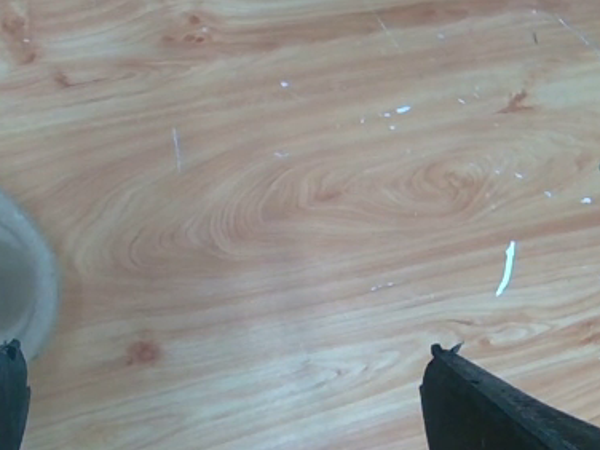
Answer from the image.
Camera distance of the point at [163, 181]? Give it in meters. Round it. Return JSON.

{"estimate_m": 0.35}

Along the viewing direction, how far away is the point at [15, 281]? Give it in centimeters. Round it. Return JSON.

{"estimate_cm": 25}

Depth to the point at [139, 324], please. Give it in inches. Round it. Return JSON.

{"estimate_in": 13}

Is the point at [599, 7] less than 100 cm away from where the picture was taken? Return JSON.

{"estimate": true}

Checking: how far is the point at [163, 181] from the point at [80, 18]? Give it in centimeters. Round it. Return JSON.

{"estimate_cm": 9}

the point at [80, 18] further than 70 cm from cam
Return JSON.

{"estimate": false}

